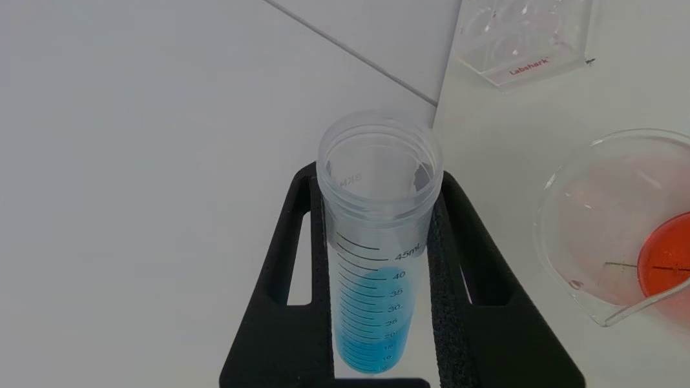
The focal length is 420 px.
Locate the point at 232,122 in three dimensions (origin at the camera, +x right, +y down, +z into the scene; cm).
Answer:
(-9.8, -6.2, 36.0)

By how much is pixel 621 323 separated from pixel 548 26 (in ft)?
0.815

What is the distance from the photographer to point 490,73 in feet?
1.307

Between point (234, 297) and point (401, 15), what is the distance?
1.147ft

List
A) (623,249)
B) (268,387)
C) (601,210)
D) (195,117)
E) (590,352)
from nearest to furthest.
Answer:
(268,387) → (601,210) → (623,249) → (590,352) → (195,117)

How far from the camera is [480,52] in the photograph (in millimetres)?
393

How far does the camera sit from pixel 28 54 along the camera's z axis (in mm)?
289

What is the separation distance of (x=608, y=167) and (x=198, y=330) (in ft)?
1.004

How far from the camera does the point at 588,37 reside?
37.2 cm

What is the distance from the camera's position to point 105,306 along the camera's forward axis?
30.1 cm

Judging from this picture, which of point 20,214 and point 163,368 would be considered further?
point 163,368

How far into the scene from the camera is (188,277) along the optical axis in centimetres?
33.3

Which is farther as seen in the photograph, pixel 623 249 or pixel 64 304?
pixel 64 304

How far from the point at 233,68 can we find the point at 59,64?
13.0cm

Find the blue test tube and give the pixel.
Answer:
[376,254]

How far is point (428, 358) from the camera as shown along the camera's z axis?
1.311ft

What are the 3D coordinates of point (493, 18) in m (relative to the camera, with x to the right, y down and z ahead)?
(0.139, -0.165, 0.392)

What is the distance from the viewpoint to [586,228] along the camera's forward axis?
227 mm
